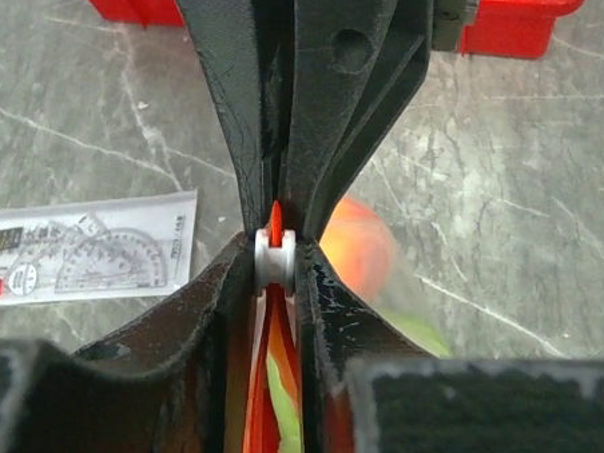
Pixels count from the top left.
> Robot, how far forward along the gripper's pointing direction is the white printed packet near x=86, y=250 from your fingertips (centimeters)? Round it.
15 cm
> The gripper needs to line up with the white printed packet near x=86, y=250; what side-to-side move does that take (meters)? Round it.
Left: 0.16 m
